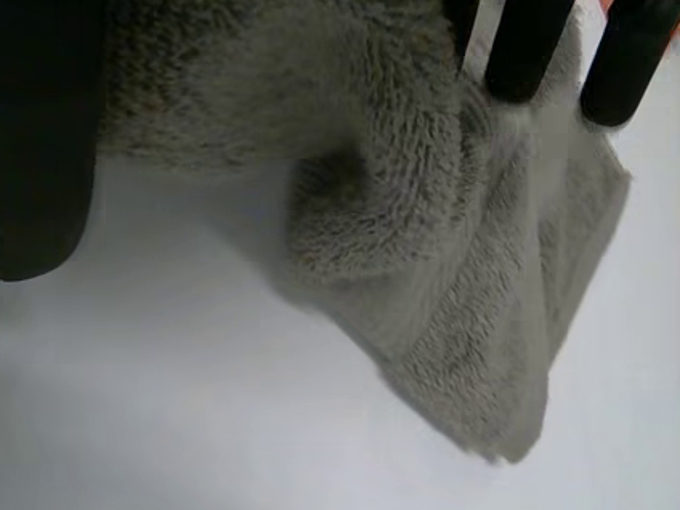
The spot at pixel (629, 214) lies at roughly 373 millimetres from the camera.
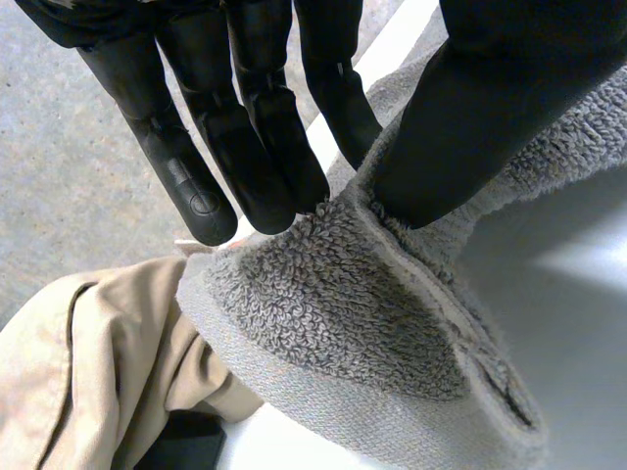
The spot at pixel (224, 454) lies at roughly 245 millimetres from the camera.
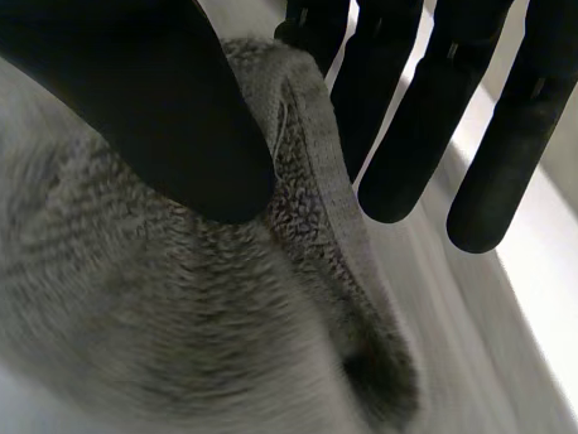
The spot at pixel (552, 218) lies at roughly 530 millimetres from the camera.
